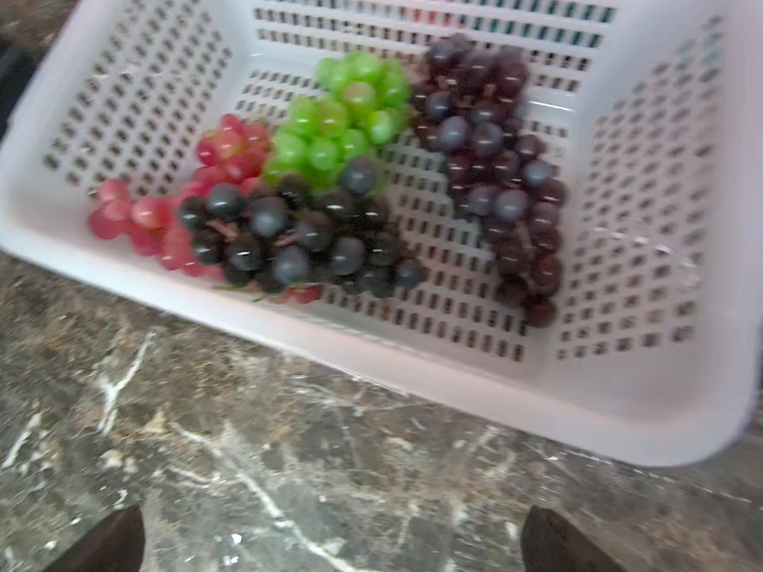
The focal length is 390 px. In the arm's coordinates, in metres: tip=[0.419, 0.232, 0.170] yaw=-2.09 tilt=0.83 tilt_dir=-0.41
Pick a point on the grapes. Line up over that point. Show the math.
Grapes: at (304, 231)
Where the gripper would land: (360, 489)
Error right in the image: about -0.020 m
Error up in the image: about 0.110 m
Image right, in the arm's axes = (cos(yaw), sin(yaw)) = (cos(-2.09), sin(-2.09)) = (-0.496, -0.868)
Image up, in the arm's axes = (-sin(yaw), cos(yaw)) = (0.868, -0.496)
Move = error right * image right + error up * image up = -0.020 * (-0.496, -0.868) + 0.110 * (0.868, -0.496) = (0.105, -0.037) m
New position = tip + move = (0.419, 0.232) + (0.105, -0.037) = (0.524, 0.195) m
Length of the move = sqrt(0.105^2 + (-0.037)^2) = 0.111 m
Lined up already (within 0.02 m)? 0.111 >= 0.02, so no
